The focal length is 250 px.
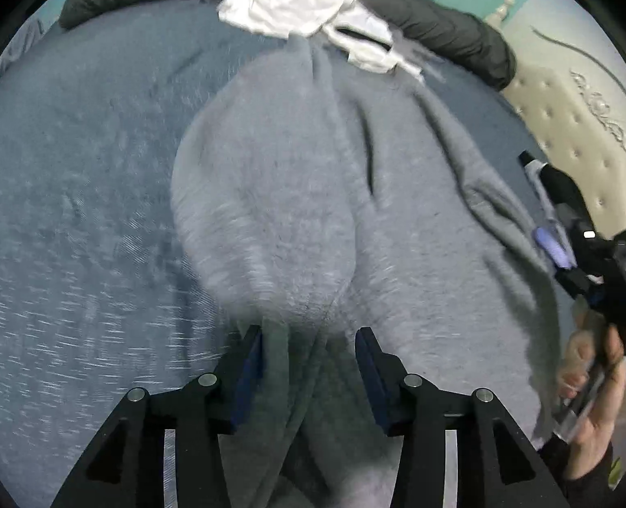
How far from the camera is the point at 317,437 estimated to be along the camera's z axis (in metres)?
0.138

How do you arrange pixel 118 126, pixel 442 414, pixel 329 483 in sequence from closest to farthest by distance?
pixel 442 414
pixel 329 483
pixel 118 126

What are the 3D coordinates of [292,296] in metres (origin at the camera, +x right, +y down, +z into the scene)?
(-0.014, 0.029, 0.169)

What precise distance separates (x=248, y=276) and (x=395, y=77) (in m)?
0.476

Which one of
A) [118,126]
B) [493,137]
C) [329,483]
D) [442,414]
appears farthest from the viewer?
[493,137]

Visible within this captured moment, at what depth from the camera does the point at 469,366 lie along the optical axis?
0.640 feet

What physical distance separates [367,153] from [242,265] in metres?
0.186

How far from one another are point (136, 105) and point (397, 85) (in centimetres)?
42.3

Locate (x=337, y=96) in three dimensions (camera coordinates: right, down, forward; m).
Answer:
(0.034, -0.216, 0.296)

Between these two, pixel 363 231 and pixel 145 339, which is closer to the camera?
pixel 145 339

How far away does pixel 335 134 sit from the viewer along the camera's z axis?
9.72 inches

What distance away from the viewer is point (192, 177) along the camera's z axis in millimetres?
183

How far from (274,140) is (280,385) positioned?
20.2 centimetres

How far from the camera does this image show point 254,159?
0.202m

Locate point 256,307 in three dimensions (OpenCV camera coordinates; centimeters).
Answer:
(-3.7, 3.5, 15.9)

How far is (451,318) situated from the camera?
205 millimetres

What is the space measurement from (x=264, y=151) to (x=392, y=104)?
0.255 metres

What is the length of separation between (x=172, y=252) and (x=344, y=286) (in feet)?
0.423

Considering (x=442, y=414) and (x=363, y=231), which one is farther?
(x=363, y=231)

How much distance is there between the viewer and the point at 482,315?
22.2 cm

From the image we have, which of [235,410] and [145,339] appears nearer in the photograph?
[235,410]

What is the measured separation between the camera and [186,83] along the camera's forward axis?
0.228m

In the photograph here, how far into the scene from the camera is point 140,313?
143mm
